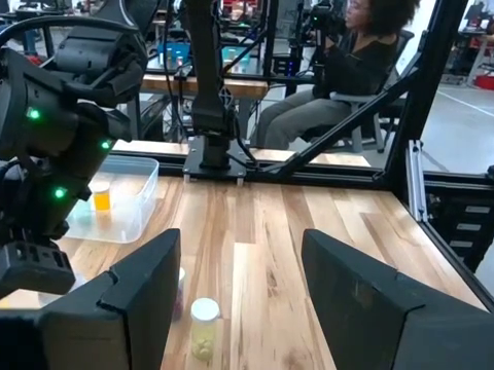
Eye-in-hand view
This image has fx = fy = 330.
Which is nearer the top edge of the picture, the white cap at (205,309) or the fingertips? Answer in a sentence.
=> The fingertips are nearer the top of the picture than the white cap at (205,309).
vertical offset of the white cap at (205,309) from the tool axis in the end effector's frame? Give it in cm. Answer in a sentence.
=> It's 16.3 centimeters down.
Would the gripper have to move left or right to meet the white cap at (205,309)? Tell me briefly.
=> Left, as far as I can tell.
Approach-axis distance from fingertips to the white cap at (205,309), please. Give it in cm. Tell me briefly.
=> Looks like 16.2 centimeters.
